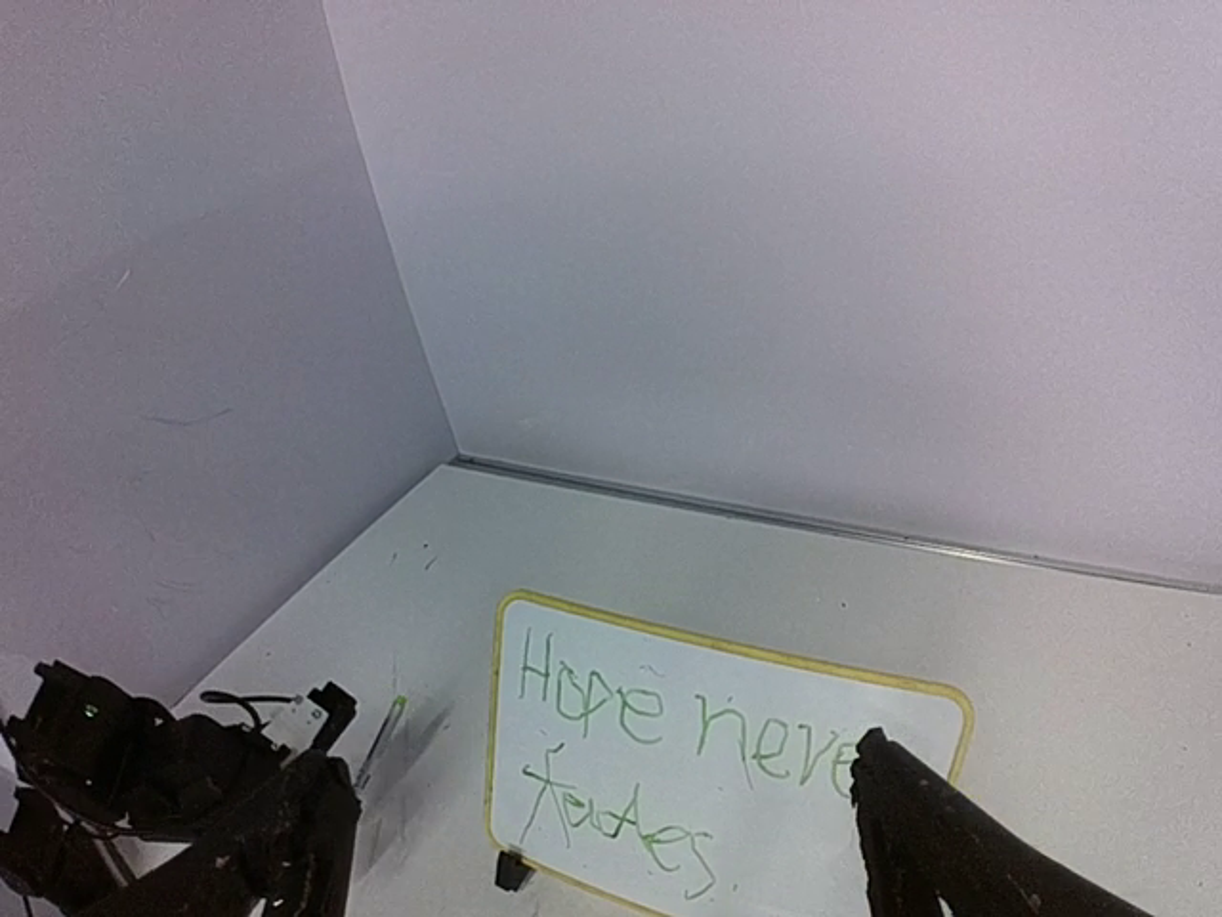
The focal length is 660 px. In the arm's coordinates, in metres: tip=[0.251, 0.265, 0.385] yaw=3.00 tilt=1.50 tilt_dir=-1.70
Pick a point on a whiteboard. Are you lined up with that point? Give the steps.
Whiteboard: pixel (783, 839)
Spot straight below the gripper: below the image
Error right in the image ≈ 0.050 m
Error up in the image ≈ 0.117 m
Image right, in the arm's axes = (cos(yaw), sin(yaw)) = (cos(3.00), sin(3.00)) = (-0.990, 0.141)
Image up, in the arm's axes = (-sin(yaw), cos(yaw)) = (-0.141, -0.990)
Move = error right × image right + error up × image up = 0.050 × (-0.990, 0.141) + 0.117 × (-0.141, -0.990) = (-0.066, -0.109) m
Target = tip + move = (0.251, 0.265) + (-0.066, -0.109) = (0.185, 0.156) m
Length of the move = √((-0.066)² + (-0.109)²) = 0.127 m
Lined up (within 0.02 m)? 0.127 ≥ 0.02, so no
